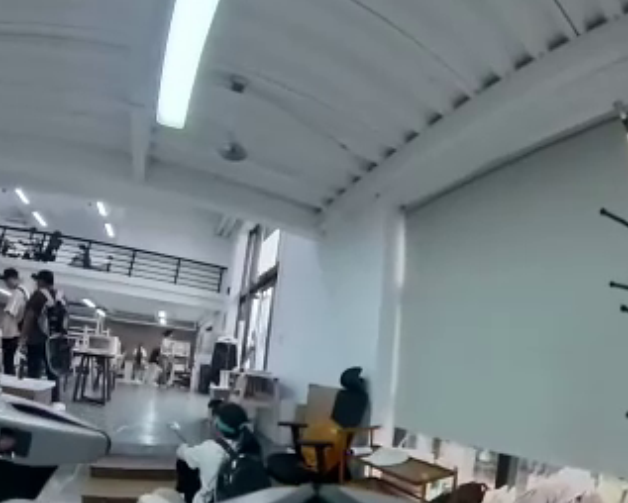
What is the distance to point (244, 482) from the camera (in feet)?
4.051

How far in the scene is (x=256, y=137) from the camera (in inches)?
104.19

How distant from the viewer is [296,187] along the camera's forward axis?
3.309m

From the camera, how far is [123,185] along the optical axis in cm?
282.9

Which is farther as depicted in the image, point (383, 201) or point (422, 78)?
point (383, 201)

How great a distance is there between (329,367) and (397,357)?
2.445 feet

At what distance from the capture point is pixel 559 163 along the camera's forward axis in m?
1.568

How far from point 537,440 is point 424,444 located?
1193 mm

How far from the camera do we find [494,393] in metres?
1.451

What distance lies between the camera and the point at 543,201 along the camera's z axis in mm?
1602

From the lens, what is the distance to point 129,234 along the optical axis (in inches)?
195.50

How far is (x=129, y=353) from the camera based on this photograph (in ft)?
14.021

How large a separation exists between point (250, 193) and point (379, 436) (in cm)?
277.2

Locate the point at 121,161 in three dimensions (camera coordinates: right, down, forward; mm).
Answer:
(-1899, -989, 2811)

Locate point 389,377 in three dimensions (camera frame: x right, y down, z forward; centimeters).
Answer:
(60.1, 97.1, 215.9)

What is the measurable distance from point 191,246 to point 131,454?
3877 millimetres

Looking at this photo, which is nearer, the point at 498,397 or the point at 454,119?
the point at 498,397

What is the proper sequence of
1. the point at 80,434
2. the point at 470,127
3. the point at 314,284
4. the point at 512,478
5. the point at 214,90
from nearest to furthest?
1. the point at 80,434
2. the point at 512,478
3. the point at 470,127
4. the point at 214,90
5. the point at 314,284

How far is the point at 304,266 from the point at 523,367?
2879 mm

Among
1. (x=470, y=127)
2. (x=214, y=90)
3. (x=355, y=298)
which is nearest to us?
(x=470, y=127)

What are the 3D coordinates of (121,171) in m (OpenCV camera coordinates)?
(-1.882, -0.879, 2.787)

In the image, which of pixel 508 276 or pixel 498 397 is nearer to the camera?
pixel 498 397

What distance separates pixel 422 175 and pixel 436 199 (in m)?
0.230
